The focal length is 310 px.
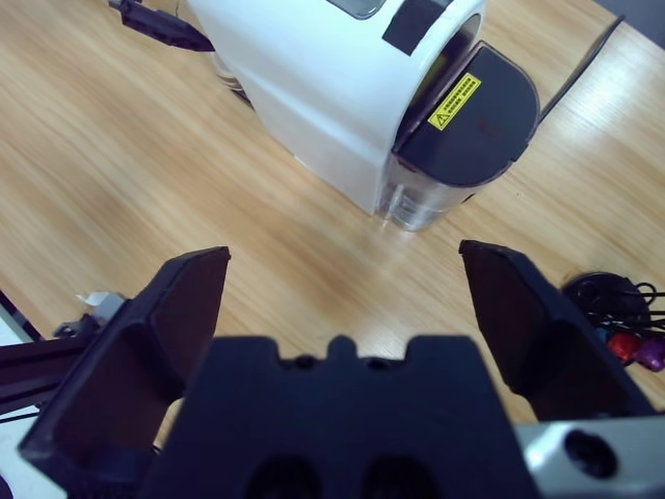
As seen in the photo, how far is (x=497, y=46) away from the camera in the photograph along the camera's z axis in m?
0.393

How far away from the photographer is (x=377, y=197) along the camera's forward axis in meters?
0.307

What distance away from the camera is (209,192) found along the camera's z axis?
391 millimetres

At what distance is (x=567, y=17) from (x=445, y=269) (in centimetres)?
37.6

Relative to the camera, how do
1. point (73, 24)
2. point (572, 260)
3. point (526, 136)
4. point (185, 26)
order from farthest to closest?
point (73, 24) → point (572, 260) → point (185, 26) → point (526, 136)

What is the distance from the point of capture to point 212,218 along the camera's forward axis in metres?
0.388

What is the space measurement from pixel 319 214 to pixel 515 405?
1.019 feet

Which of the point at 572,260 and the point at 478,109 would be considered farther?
the point at 572,260

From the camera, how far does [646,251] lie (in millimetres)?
358

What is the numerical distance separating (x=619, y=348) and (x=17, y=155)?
75.7cm

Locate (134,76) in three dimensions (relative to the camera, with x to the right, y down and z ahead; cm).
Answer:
(-28.1, -25.6, 41.4)

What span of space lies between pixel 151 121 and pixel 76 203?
14.5 cm

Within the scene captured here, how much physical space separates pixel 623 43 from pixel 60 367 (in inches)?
29.54

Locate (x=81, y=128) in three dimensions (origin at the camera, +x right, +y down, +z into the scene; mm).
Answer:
(-351, -184, 410)

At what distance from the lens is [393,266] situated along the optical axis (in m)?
0.371

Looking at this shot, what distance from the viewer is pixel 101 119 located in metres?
0.410

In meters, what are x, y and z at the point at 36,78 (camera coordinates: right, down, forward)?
(-0.438, -0.267, 0.422)

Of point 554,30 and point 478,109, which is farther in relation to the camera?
point 554,30

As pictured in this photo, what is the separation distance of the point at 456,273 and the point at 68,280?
0.486m

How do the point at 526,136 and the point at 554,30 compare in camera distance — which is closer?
the point at 526,136

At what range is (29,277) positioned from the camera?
391 mm

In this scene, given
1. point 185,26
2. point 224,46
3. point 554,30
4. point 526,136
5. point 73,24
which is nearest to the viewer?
point 526,136

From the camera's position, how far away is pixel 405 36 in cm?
16.5
